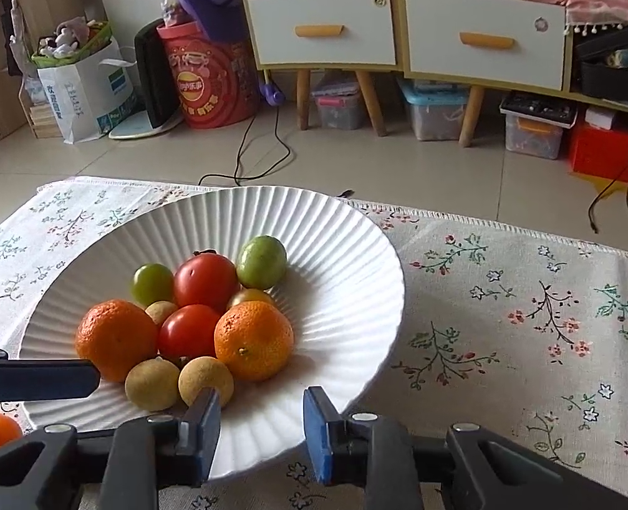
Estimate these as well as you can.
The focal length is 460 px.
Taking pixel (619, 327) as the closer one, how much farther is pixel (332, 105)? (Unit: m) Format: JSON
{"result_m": 0.947}
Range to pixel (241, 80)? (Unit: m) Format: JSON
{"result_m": 1.294}
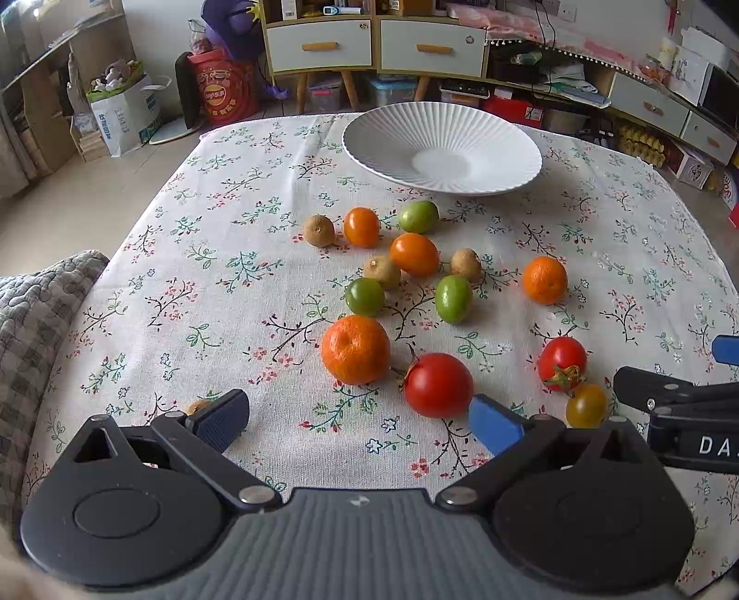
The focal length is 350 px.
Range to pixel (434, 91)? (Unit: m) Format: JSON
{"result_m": 1.098}
